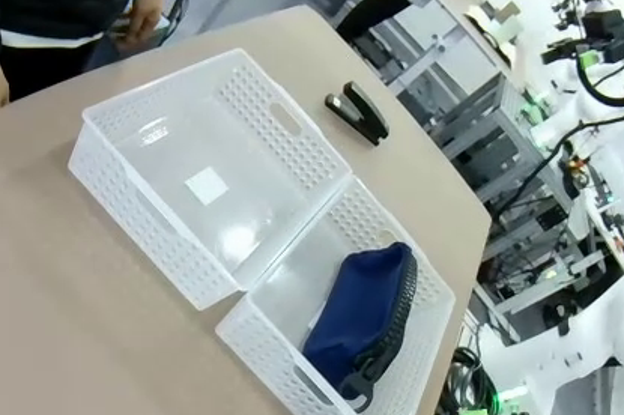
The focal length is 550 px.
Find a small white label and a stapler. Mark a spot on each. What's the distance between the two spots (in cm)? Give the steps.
Small white label: at (208, 185), depth ~ 60.5 cm
Stapler: at (355, 109), depth ~ 88.3 cm
Difference across the image ~ 29.2 cm
Depth difference = 88.3 - 60.5 = 27.8 cm
Distance = sqrt(difference across the image**2 + depth difference**2) = sqrt(29.2**2 + 27.8**2) = 40.3 cm
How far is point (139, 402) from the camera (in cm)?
44.2
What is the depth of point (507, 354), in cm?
99.0
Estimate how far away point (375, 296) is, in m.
0.593
